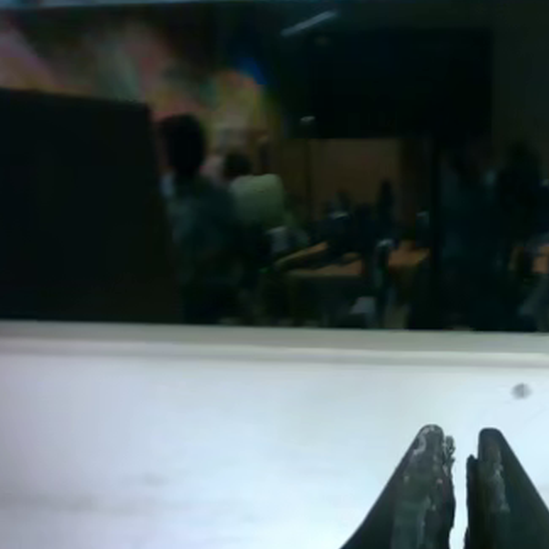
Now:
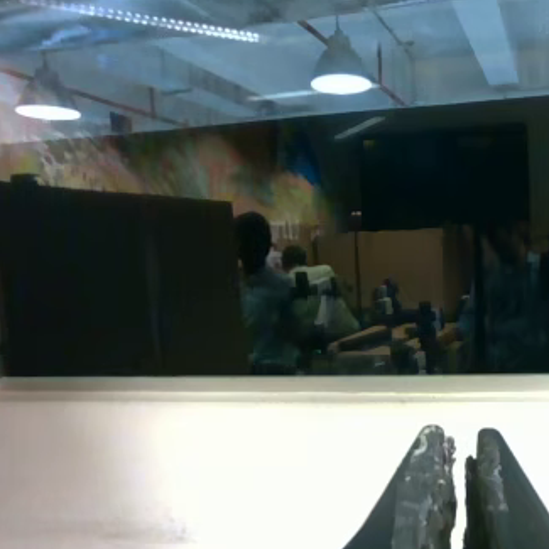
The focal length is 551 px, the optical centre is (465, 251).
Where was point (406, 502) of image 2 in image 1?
on the gripper
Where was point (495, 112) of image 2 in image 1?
[463, 14]
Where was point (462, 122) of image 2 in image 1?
[420, 25]
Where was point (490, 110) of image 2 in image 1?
[457, 11]
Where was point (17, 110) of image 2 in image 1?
out of view
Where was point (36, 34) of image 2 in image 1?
out of view
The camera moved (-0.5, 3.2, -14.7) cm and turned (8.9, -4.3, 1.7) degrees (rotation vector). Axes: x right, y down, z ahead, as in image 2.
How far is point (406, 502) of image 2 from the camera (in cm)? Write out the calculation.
Same point in image 1: it moves with the camera, so can't triangulate
Depth by eye ~ 6.5 cm
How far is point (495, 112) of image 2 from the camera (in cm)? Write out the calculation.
Same point in image 1: (463, 14)
Lens distortion: small
Without the rotation = (463, 14) rotated by (-8.9, 4.3, -1.7) degrees = (498, 109)
Shift in x = 498 - 495 = 3 px, too small to triangulate
Depth by eye ~ 89.9 cm
